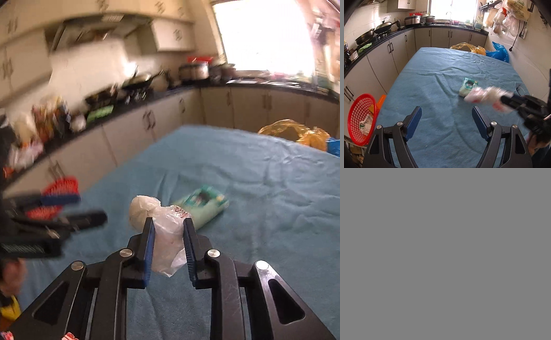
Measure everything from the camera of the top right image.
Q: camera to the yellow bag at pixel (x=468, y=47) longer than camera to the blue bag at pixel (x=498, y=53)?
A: yes
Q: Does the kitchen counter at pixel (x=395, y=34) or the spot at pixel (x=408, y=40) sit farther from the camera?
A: spot at pixel (x=408, y=40)
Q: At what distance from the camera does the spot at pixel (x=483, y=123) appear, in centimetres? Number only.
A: 7.2
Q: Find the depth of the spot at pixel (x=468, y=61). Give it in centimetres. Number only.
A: 39.1
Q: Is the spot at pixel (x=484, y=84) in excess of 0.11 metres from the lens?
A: yes
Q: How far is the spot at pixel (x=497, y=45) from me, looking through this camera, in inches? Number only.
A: 29.6
